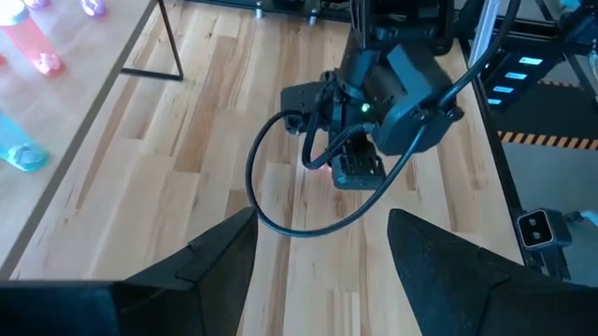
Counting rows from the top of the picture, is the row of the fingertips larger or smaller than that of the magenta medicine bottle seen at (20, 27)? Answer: larger
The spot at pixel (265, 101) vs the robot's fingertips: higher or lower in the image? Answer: higher
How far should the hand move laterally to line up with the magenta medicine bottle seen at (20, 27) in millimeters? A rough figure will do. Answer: 244 left
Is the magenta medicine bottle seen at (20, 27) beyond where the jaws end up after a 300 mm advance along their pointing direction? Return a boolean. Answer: false
